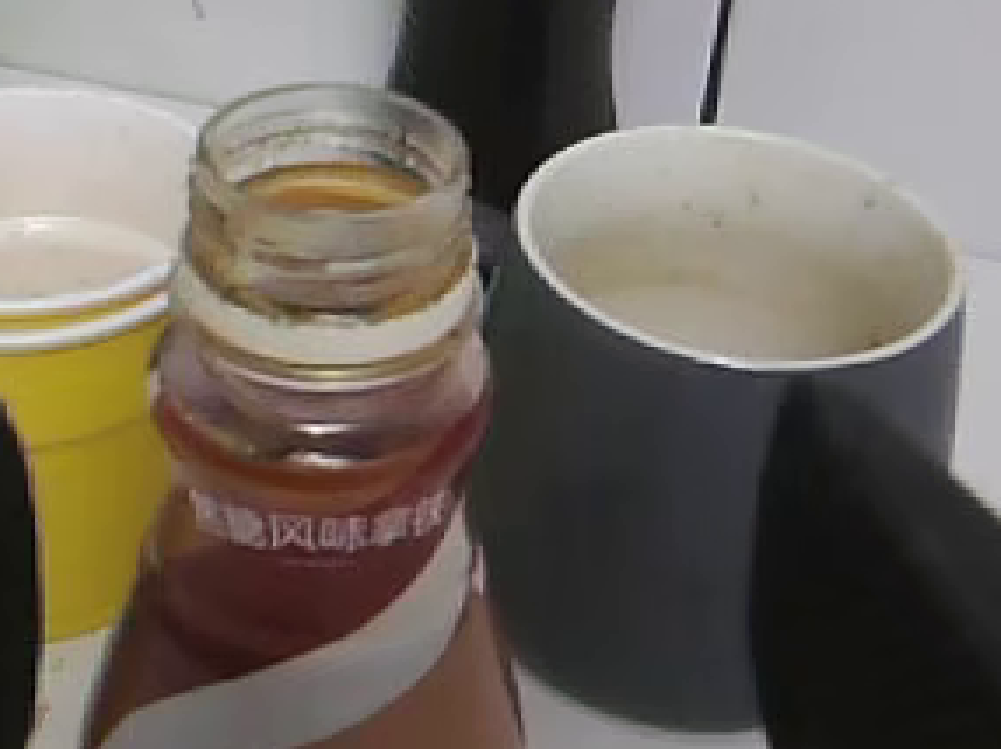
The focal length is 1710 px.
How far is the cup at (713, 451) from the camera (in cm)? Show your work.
Physical size ≈ 10.8 cm
Endpoints: (686, 724), (745, 132)
Size in pixels = √((745 - 686)² + (724 - 132)²) = 595 px
Distance from the camera = focal length · physical size / size in pixels = 1710 · 10.8 / 595 = 31.0 cm
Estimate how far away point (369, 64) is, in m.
0.461
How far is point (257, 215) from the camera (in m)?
0.162
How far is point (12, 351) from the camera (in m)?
0.268
